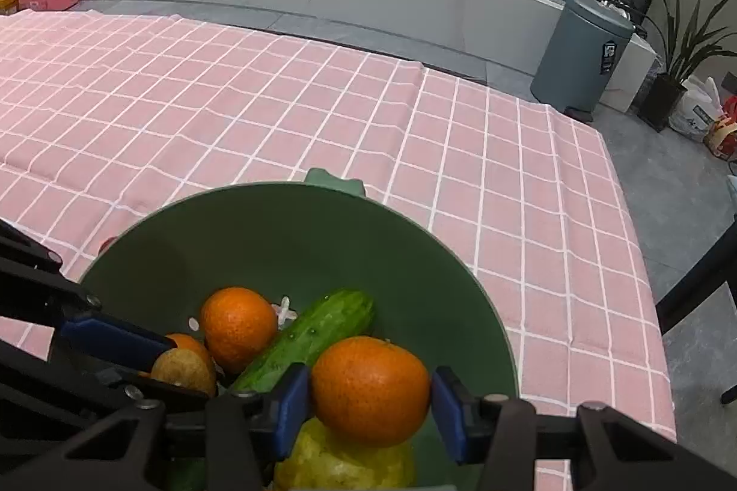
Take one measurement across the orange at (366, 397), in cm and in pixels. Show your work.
Actual size ≈ 3.2 cm
Edges: (353, 439), (385, 342)
Size in pixels = √((385 − 353)² + (439 − 342)²) = 102 px
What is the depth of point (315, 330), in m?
0.214
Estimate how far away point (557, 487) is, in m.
0.227
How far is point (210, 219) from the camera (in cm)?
21.7
